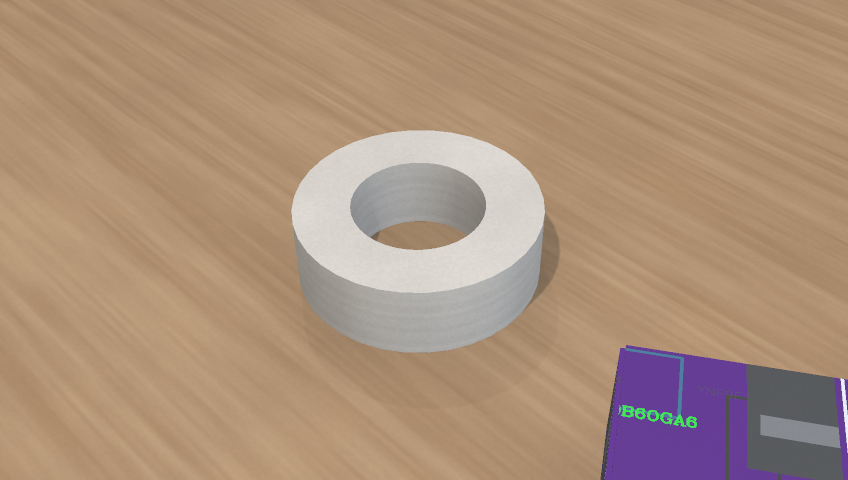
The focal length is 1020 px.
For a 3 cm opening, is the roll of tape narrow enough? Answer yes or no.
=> no
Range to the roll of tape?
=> ~22.1 cm
